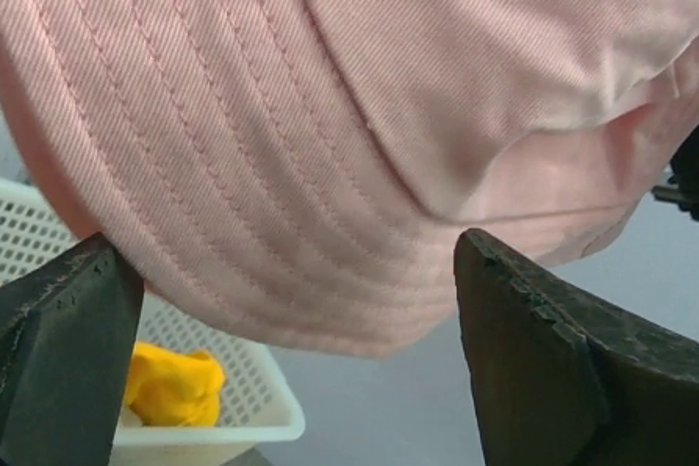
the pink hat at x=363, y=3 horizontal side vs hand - Right
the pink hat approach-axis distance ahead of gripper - 2 cm
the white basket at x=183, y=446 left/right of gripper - Left
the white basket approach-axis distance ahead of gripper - 7 cm
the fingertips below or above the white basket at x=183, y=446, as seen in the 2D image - Above
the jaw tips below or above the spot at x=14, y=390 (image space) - Above
